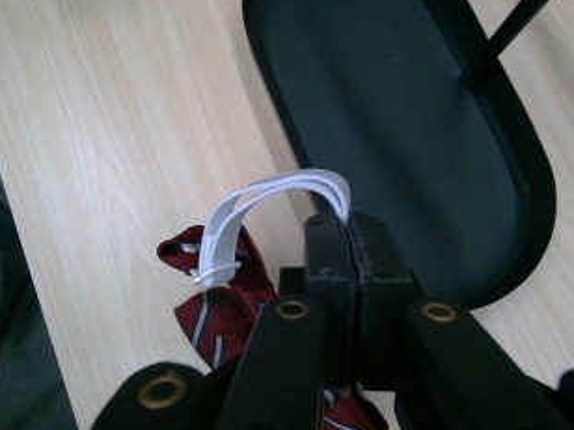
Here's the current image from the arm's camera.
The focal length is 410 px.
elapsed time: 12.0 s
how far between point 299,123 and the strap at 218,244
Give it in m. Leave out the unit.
0.153
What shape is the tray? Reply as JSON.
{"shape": "elongated with rounded ends"}
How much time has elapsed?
12.0 seconds have elapsed.
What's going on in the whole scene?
A black gripper is closed on a white band attached to dark red striped fabric. Below is a light wood-grain table with a black, round-ended tray on it. Something dark is visible past the table's edge at the lower left.
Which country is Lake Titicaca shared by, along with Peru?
Bolivia
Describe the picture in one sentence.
A black gripper holds the white strap of a dark red striped bow tie over a light wooden table, next to a black tray.
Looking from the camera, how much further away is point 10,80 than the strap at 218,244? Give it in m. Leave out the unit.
0.137
